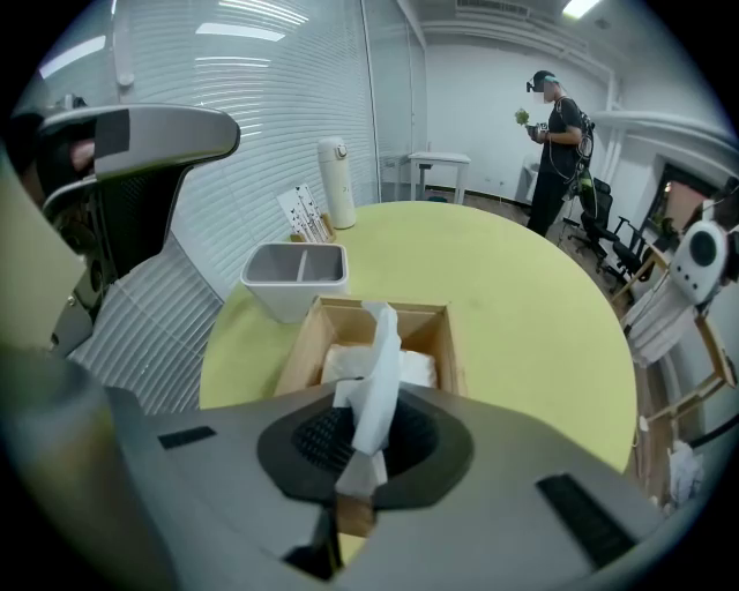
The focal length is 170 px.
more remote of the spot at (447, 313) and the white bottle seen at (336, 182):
The white bottle seen at (336, 182)
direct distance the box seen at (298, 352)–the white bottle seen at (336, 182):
351 millimetres
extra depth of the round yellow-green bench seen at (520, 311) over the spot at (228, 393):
47 millimetres
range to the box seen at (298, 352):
117 millimetres
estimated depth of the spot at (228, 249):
383 millimetres
